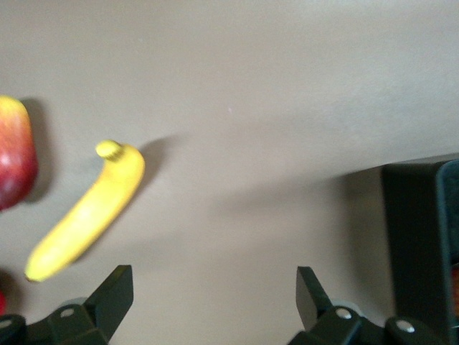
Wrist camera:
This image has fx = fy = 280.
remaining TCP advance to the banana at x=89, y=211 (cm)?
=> 13.5 cm
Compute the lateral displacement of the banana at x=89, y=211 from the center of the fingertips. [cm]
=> 14.3 cm to the left
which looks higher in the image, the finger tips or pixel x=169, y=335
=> the finger tips
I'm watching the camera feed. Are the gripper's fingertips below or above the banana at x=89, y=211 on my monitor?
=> below
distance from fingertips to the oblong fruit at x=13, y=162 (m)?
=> 0.254 m
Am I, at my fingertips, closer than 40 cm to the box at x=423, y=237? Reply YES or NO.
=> YES
